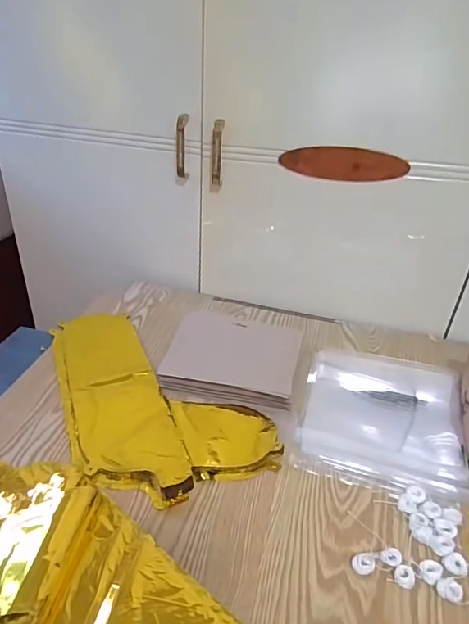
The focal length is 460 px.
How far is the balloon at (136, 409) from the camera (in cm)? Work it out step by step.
Edges: (65, 323), (274, 469)
Actual span ≈ 36.9 cm
Apparent span = sqrt((274 - 65)^2 + (469 - 323)^2) = 255 px
Depth = focal length * actual span / apparent span = 460 * 36.9 / 255 = 66.6 cm
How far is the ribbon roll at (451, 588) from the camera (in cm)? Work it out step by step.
Edges: (436, 590), (463, 590)
Actual span ≈ 2.6 cm
Apparent span = 463 - 436 = 27 px
Depth = focal length * actual span / apparent span = 460 * 2.6 / 27 = 44.3 cm
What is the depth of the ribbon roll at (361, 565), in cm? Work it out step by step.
Edges: (350, 563), (376, 563)
Actual span ≈ 2.5 cm
Apparent span = 376 - 350 = 26 px
Depth = focal length * actual span / apparent span = 460 * 2.5 / 26 = 44.2 cm
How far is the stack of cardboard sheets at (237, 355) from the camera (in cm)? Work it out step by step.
Edges: (167, 349), (294, 375)
Actual span ≈ 20.1 cm
Apparent span = sqrt((294 - 167)^2 + (375 - 349)^2) = 130 px
Depth = focal length * actual span / apparent span = 460 * 20.1 / 130 = 71.1 cm
